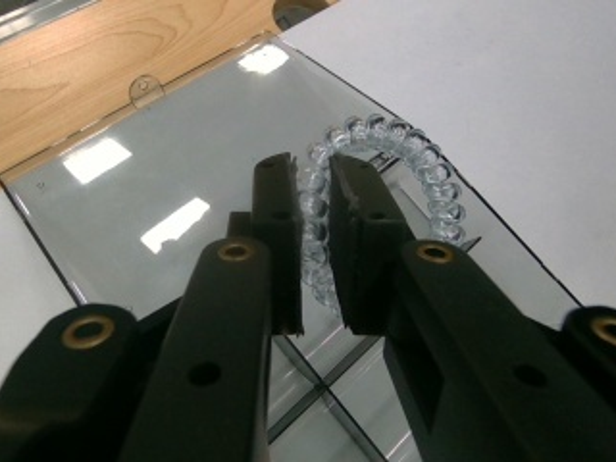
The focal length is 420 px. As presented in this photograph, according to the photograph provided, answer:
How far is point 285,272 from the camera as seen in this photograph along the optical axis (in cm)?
8.9

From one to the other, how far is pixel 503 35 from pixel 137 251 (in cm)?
30.6

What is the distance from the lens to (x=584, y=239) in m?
0.281

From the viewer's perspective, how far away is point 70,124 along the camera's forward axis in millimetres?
248

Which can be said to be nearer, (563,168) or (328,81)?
(328,81)

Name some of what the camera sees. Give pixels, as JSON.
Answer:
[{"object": "clear bead bracelet", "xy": [437, 178]}]

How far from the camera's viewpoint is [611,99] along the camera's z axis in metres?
0.330

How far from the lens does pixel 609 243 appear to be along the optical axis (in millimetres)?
285

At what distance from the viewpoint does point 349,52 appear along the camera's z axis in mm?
284

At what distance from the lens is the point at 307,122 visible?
0.260 m

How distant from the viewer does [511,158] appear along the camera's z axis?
0.943 feet

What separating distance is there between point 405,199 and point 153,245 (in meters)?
0.148

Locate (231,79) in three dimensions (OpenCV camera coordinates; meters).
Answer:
(-0.048, -0.095, 0.259)

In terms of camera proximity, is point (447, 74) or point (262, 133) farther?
point (447, 74)

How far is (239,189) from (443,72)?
172 millimetres

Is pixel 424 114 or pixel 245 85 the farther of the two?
pixel 424 114

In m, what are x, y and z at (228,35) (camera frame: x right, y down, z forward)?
(-0.057, -0.139, 0.294)

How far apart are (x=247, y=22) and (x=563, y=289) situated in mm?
277
